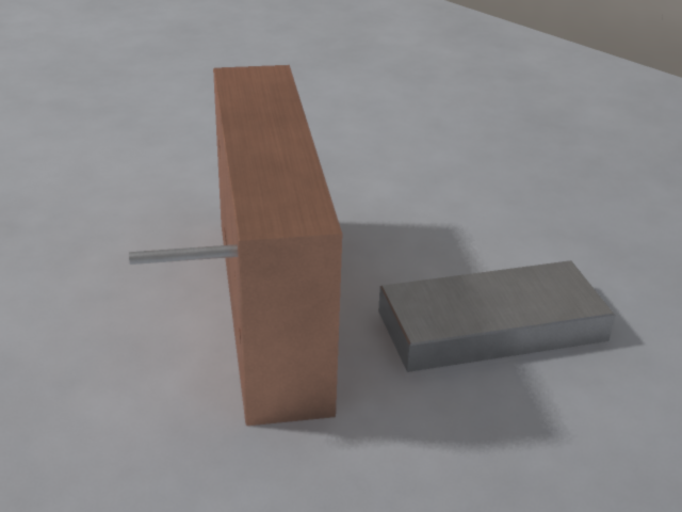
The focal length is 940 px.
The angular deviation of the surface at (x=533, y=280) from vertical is 90 deg.
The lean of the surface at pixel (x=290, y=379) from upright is 0 deg.
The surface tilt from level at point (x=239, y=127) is 0 deg.
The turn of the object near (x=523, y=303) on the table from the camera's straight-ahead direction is 74 deg.
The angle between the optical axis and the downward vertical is 56 deg.
